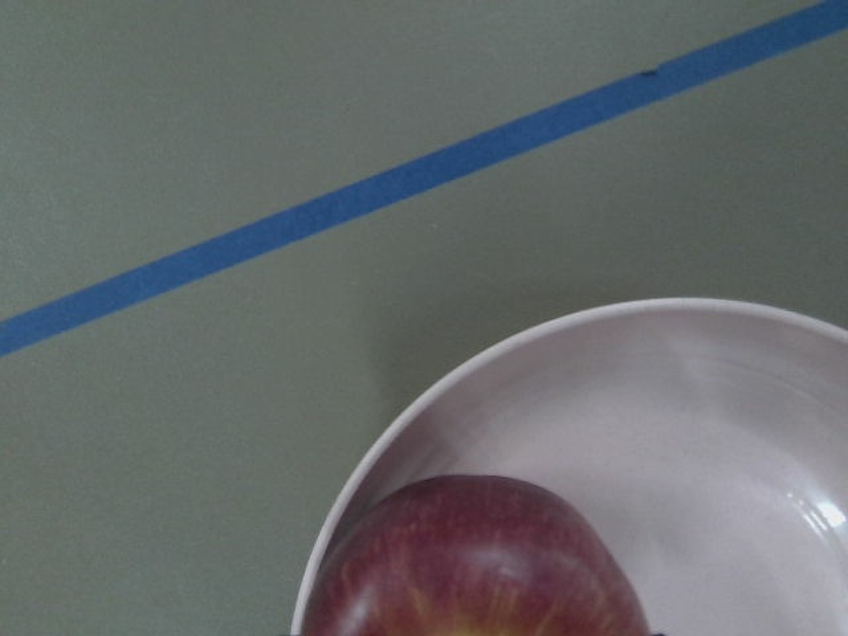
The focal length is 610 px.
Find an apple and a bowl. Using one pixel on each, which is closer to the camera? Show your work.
Apple: at (460, 555), depth ≈ 13.3 cm
Bowl: at (684, 418), depth ≈ 17.1 cm
Comparison: 13.3 < 17.1
Closer: apple
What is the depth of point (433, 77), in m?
0.184
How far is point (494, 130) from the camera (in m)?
0.183
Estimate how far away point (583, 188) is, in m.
0.182
